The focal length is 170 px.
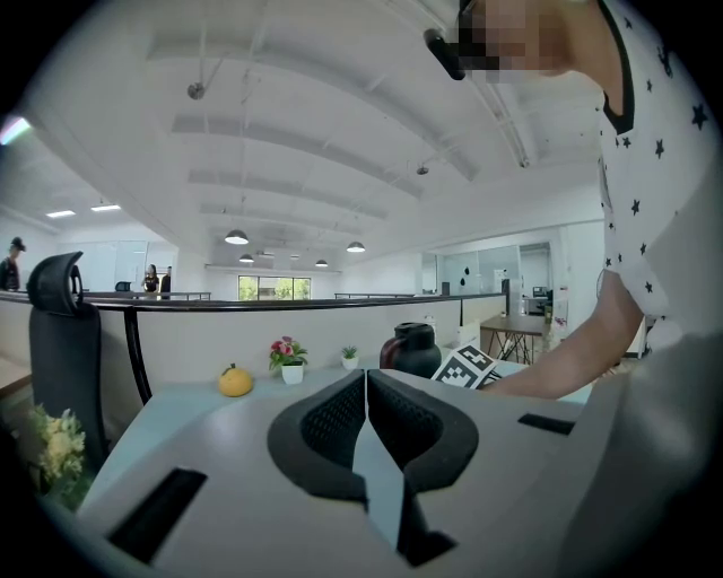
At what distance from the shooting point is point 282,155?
2683 mm

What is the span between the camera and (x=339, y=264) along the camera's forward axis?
248.98 inches

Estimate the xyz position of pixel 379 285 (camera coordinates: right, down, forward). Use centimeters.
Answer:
(57.4, -3.2, 576.0)

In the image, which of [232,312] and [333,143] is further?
[333,143]

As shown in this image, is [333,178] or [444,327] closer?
[444,327]

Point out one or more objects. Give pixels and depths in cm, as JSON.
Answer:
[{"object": "kettle", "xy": [414, 350], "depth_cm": 36.7}]

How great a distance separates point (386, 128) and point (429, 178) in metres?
1.783

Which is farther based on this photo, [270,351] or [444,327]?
[444,327]

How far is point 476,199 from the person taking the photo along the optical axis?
311.8 centimetres

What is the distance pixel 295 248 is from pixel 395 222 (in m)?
3.615

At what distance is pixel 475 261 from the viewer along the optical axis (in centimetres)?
472.9

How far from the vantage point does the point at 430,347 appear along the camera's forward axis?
0.380 m

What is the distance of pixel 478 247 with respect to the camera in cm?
454.0

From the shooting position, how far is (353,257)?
19.560ft

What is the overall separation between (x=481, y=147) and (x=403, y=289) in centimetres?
391.4

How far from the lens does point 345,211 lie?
491.2 centimetres

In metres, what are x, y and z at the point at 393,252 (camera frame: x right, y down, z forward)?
(0.963, -1.030, 5.093)

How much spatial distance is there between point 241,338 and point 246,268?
6039mm
